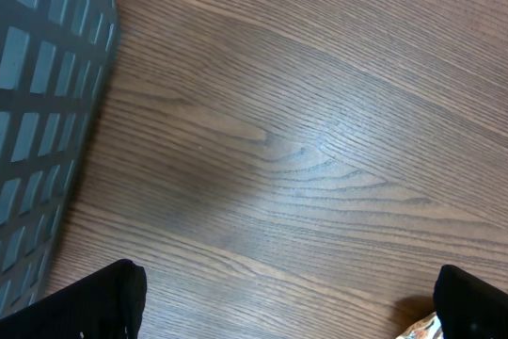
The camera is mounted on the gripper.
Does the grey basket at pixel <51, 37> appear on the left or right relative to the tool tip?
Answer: left
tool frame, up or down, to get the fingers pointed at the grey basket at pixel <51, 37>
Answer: up
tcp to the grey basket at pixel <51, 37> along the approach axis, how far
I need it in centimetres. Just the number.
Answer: 9.1
